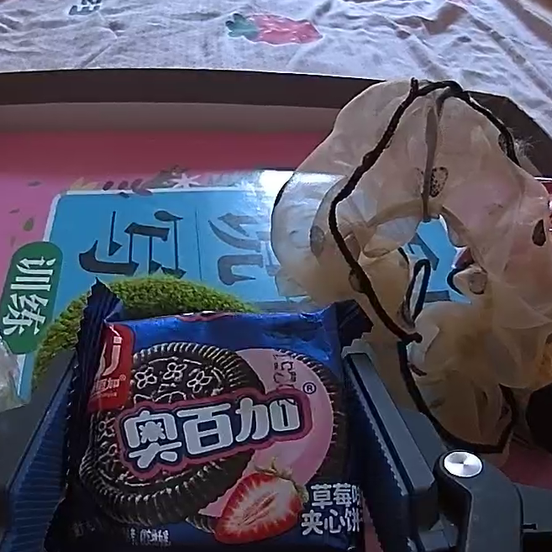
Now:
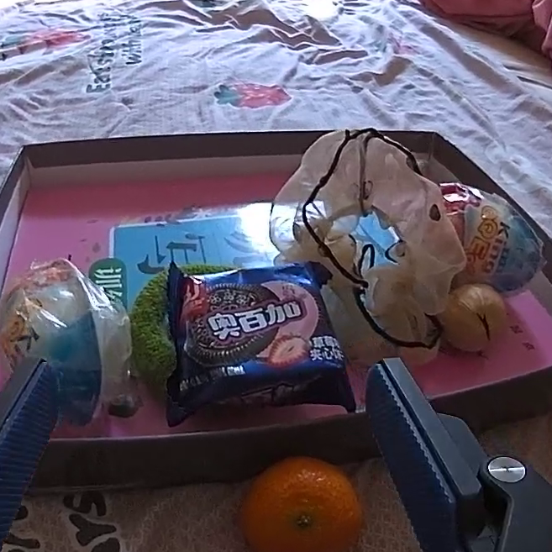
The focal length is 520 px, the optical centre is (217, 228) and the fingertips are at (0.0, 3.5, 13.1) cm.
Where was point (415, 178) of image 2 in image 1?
[510, 170]
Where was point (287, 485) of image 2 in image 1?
out of view
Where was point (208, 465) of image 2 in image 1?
out of view
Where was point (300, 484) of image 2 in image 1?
out of view
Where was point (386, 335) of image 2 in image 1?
[438, 426]
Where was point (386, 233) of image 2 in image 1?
[455, 252]
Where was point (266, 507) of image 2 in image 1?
out of view
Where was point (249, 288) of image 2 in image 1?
[213, 357]
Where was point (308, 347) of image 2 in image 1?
[301, 504]
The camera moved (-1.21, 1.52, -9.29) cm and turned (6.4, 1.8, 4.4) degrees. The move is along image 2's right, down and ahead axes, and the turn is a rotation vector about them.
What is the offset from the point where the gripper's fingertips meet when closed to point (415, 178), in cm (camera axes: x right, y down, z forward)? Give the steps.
Match in image 1: (510, 170)
Lens distortion: too large to triangulate
Estimated depth ≈ 23.0 cm
Right of the camera ≈ 9.3 cm
Down from the camera ≈ -2.3 cm
From the fingertips = (right, down, depth) - fingertips = (9.3, -2.3, 23.0) - (0.0, 3.5, 13.1) = (9.3, -5.8, 9.9) cm
Would closing now pinch that exact spot? no
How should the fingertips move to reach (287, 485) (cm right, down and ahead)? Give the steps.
Match in image 1: out of view, so can't triangulate
Estimated depth ≈ 14.7 cm
Right of the camera ≈ 2.2 cm
Down from the camera ≈ 8.0 cm
From the fingertips = (right, down, depth) - fingertips = (2.2, 8.0, 14.7) - (0.0, 3.5, 13.1) = (2.2, 4.5, 1.6) cm
Would closing now pinch that exact spot? no
